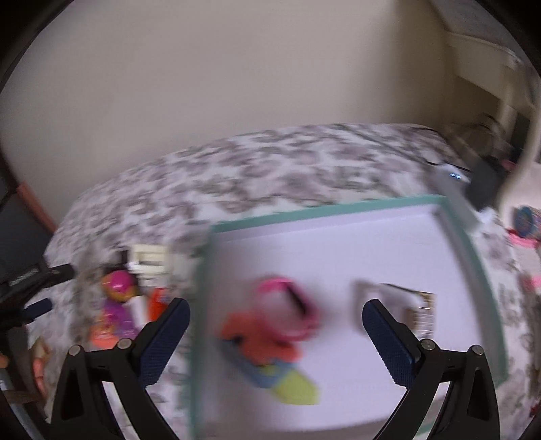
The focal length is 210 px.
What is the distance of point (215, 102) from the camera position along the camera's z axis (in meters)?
0.393

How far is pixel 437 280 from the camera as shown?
0.163m

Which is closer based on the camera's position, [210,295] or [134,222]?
[210,295]

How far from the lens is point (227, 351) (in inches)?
6.07

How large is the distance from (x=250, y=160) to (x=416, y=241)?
29.4 centimetres

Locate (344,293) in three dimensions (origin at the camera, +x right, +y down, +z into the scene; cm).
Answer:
(6.6, 5.2, 18.3)

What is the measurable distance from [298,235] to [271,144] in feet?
0.757

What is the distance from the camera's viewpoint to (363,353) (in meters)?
0.146

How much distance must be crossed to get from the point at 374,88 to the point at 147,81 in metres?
0.549

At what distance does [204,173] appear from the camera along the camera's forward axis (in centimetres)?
36.5

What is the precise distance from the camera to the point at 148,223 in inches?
12.31

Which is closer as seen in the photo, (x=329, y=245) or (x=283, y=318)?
(x=283, y=318)

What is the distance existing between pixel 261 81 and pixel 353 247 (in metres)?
0.396

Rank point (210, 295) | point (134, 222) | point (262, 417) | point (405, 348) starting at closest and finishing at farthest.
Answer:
point (405, 348) < point (262, 417) < point (210, 295) < point (134, 222)

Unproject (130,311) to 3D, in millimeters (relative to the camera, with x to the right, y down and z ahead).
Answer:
(-165, 83, 186)

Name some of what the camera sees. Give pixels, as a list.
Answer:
- pink band [293, 311]
- teal-rimmed white tray [457, 233]

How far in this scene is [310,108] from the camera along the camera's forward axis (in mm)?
395

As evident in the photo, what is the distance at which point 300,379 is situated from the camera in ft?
0.435
